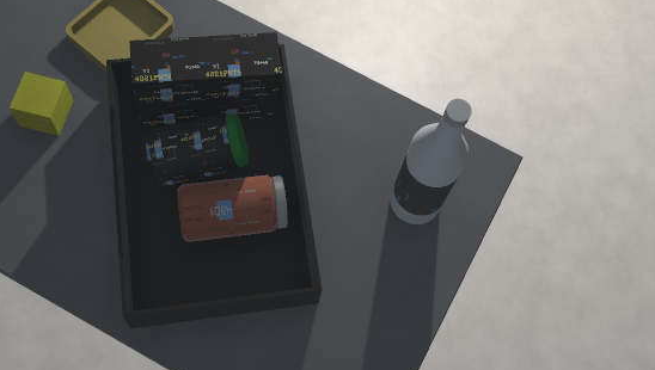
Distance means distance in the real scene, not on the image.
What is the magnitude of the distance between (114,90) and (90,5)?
0.565 feet

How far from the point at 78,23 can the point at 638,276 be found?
4.324ft

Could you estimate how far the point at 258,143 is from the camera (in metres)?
1.293

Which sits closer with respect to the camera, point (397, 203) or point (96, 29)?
point (397, 203)

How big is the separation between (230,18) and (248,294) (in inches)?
17.90

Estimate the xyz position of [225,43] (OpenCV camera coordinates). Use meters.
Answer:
(-0.138, -0.192, 1.160)

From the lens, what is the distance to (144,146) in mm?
1278

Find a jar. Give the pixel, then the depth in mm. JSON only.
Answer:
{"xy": [232, 208], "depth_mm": 1170}

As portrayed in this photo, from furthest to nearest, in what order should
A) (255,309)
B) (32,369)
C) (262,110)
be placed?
(32,369) > (262,110) > (255,309)

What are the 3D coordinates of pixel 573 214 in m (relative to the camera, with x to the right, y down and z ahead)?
(0.563, 0.067, 1.969)

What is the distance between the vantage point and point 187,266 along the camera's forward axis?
1215mm

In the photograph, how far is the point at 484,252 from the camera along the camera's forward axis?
1.918 m

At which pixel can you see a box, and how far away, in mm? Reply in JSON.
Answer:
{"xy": [204, 76], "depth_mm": 1142}

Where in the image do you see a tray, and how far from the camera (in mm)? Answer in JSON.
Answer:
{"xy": [118, 24], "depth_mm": 1351}

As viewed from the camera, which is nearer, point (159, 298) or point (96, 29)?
point (159, 298)

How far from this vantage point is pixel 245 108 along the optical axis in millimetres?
1262

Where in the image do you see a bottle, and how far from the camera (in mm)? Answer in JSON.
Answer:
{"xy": [432, 166], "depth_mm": 1086}

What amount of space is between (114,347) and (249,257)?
68.3 centimetres

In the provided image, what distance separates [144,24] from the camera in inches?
53.31

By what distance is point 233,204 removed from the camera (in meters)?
1.171

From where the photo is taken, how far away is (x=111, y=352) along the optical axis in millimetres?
1775
